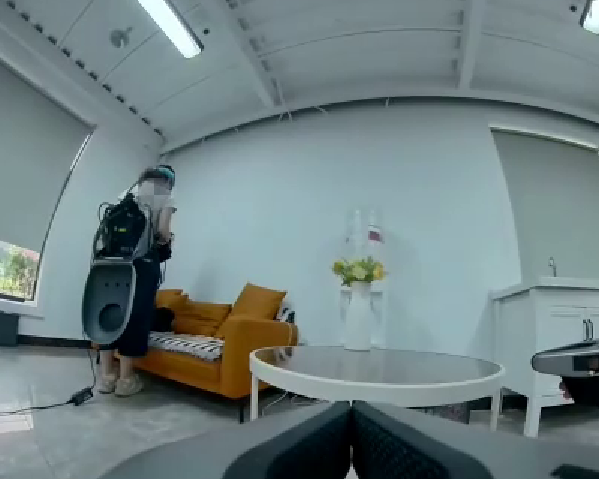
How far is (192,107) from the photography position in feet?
8.93

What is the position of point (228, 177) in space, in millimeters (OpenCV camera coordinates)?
(-772, -680, 2518)

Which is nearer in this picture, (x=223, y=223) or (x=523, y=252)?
(x=523, y=252)

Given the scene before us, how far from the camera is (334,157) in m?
2.06

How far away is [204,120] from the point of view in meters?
2.93

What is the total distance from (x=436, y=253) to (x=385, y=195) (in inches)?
24.17

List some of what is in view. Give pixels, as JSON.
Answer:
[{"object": "orange sofa", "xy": [219, 339]}, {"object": "table", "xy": [375, 367]}]

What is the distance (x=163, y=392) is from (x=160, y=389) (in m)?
0.08

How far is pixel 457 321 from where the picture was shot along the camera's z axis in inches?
46.16

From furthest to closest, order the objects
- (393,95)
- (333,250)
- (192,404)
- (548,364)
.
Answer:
(393,95) → (333,250) → (192,404) → (548,364)

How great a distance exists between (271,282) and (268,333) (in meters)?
0.61

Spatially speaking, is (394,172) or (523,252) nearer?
(523,252)

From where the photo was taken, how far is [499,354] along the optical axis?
0.92 meters

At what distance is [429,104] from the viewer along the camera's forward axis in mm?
1949

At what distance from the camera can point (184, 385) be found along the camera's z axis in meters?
1.43

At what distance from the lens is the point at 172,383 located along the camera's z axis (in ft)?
4.68

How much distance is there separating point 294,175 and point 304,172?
103 mm

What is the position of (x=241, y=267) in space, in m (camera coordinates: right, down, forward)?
(-0.505, 0.231, 1.991)
